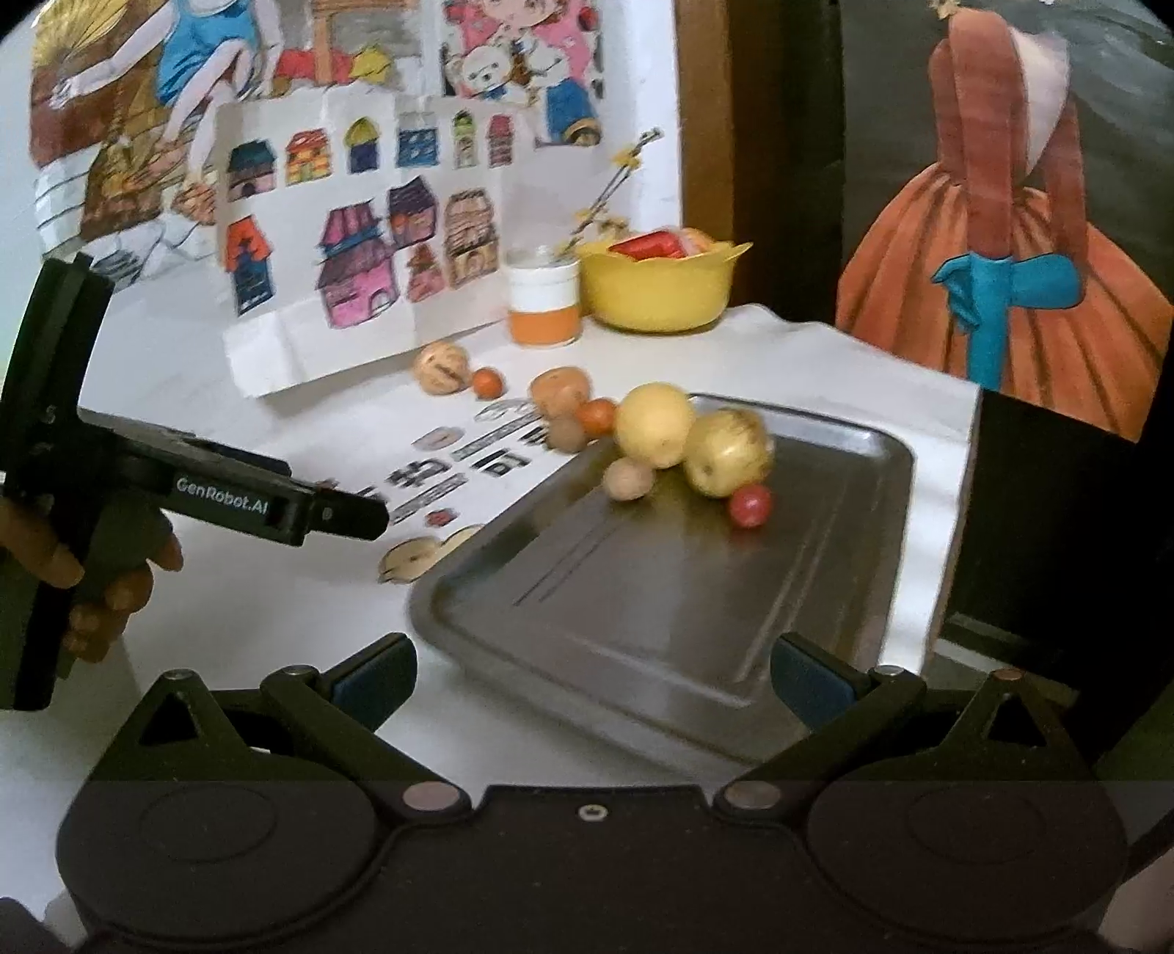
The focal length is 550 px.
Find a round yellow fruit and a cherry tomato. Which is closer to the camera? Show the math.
Round yellow fruit: at (654, 419), depth ≈ 32.9 cm
Cherry tomato: at (752, 505), depth ≈ 28.5 cm
Depths: 28.5 < 32.9
Closer: cherry tomato
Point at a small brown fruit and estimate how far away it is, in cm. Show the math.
Location: (629, 478)
Endpoints: (605, 473), (651, 489)
Span in pixels = √((651 − 605)² + (489 − 473)²) = 49 px
Physical span ≈ 2.8 cm
Distance from the camera = focal length × physical span / span in pixels = 550 × 2.8 / 49 = 31.4 cm
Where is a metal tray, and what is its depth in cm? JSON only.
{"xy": [637, 621], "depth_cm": 24.5}
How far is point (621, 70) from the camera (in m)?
0.565
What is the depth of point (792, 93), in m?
0.642
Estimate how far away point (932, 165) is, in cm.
58.1
